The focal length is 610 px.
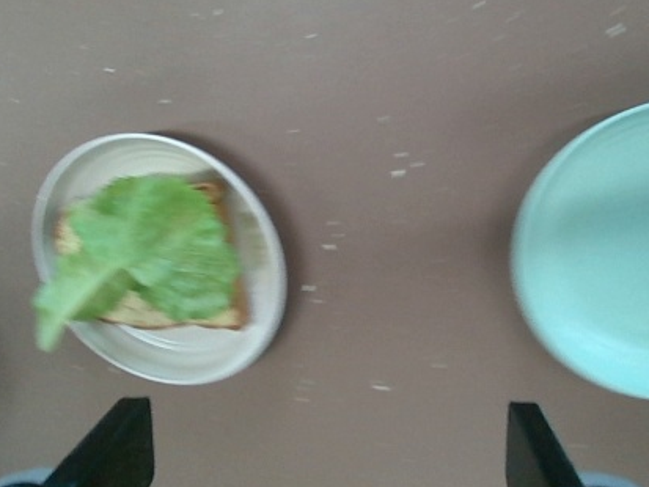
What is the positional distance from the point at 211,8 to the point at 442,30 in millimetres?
156

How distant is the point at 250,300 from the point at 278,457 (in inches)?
5.90

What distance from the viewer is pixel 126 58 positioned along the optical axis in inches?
17.12

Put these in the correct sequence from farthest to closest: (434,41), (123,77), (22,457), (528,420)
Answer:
(22,457)
(123,77)
(434,41)
(528,420)

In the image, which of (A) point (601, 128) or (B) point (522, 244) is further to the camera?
(B) point (522, 244)

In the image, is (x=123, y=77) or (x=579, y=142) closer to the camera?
(x=579, y=142)

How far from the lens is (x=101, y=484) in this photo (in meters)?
0.130

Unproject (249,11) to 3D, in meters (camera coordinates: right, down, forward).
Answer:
(-0.050, -0.154, 0.397)

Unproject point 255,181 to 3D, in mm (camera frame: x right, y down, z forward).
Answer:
(-49, -45, 442)

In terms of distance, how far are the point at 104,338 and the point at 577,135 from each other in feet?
1.267

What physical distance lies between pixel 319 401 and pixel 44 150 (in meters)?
0.290

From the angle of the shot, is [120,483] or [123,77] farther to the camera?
[123,77]

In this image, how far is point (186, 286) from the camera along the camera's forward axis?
44.6 centimetres

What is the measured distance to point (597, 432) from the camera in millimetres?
437

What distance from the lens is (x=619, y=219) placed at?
0.372 m

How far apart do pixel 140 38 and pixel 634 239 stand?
1.180ft

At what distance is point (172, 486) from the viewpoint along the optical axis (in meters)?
0.573

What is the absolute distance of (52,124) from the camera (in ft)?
1.548

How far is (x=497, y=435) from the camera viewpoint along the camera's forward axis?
0.461 metres

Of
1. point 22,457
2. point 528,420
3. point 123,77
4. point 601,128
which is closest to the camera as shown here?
point 528,420

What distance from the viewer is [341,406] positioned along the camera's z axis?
491 mm

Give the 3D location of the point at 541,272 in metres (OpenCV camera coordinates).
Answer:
(0.142, 0.019, 0.390)

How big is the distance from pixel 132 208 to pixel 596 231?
0.310 m
